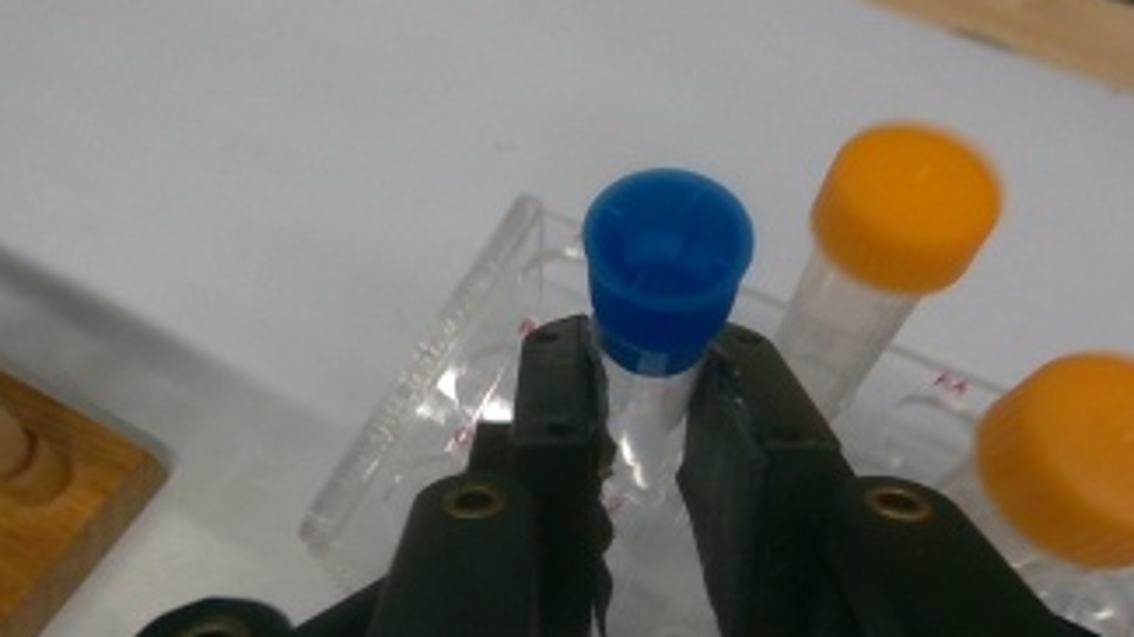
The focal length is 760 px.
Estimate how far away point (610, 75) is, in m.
0.282
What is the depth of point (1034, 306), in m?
0.235
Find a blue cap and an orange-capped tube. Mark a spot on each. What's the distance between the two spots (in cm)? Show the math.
Blue cap: at (666, 229), depth ≈ 7.2 cm
Orange-capped tube: at (904, 211), depth ≈ 9.2 cm
Offset across the image ≈ 3.2 cm
Depth offset = 9.2 - 7.2 = 2.0 cm
Distance = √(offset across the image² + depth offset²) = √(3.2² + 2.0²) = 3.8 cm
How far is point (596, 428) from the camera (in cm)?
8.2
